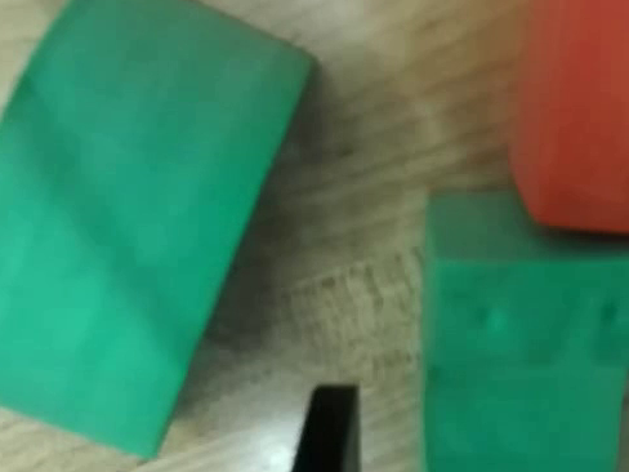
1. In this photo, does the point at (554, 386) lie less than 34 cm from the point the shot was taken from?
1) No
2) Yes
2
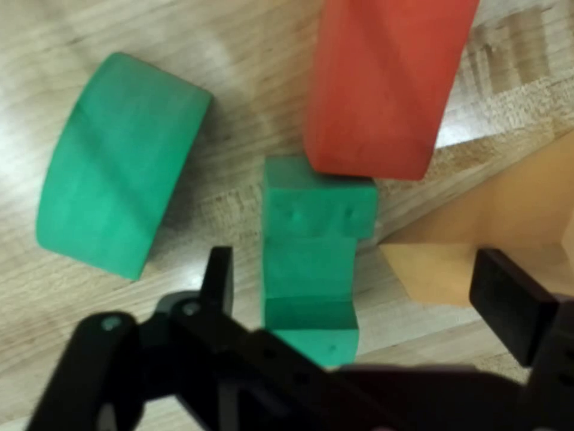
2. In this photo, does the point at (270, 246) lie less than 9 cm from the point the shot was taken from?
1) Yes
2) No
2
